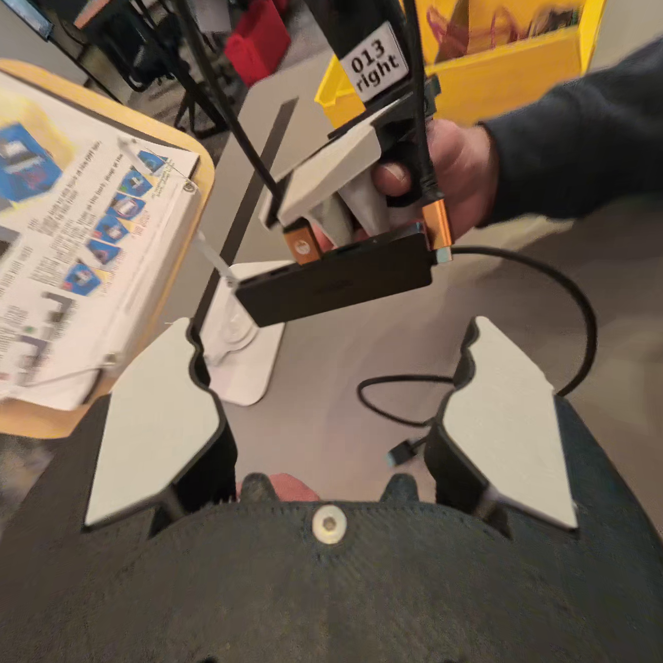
(1) Find the depth of pixel (80, 93). [inches] Round it. Spell it out.
Solution: Twelve inches.
(2) In terms of distance from the camera, does pixel (177, 388) exceed pixel (252, 171)? (yes/no)
Solution: No.
(3) what is distance of pixel (418, 244) to the camera
[inches] Round it. Spell it out.
Solution: Five inches.
